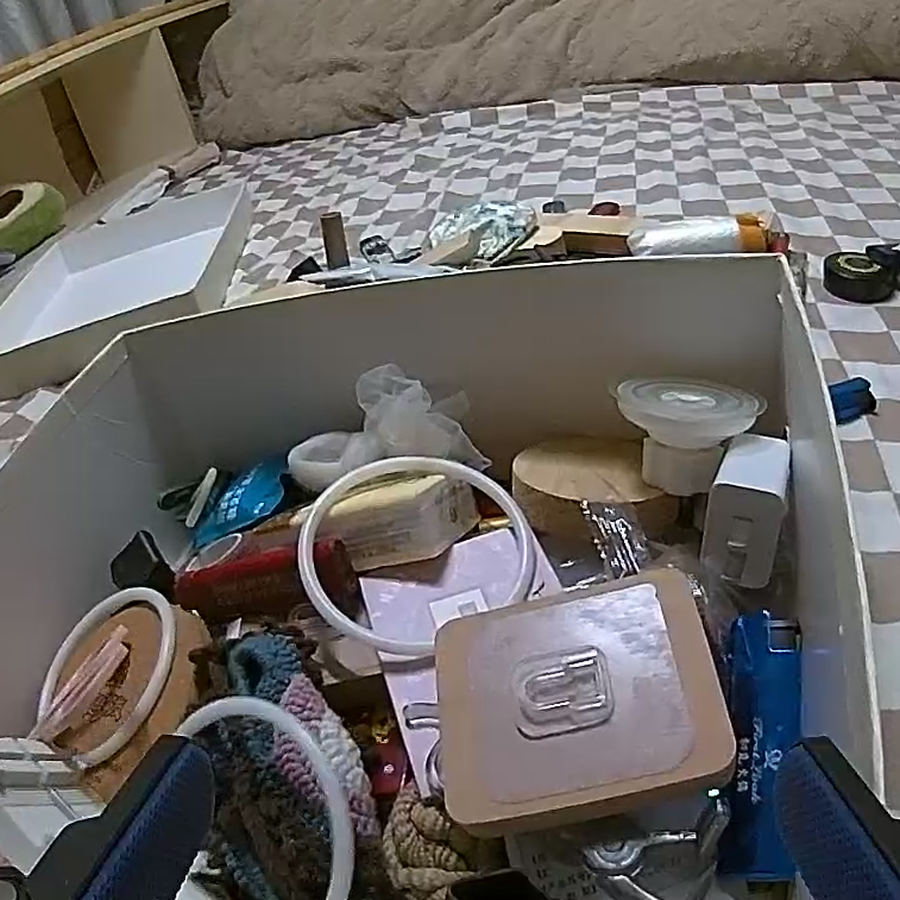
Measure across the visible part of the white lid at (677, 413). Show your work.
Real span ~ 5.0 cm
Opposite edges: (622, 413), (761, 413)
Span in pixels = 761 - 622 = 139 px
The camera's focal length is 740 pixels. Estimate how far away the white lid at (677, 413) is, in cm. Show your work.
Depth = focal length * real span / span in pixels = 740 * 5.0 / 139 = 26.6 cm
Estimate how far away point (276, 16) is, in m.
0.960
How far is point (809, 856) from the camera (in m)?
0.093
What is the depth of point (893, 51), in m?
0.743
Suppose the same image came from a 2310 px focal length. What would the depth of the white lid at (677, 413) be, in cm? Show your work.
Depth = focal length * real span / span in pixels = 2310 * 5.0 / 139 = 83.1 cm
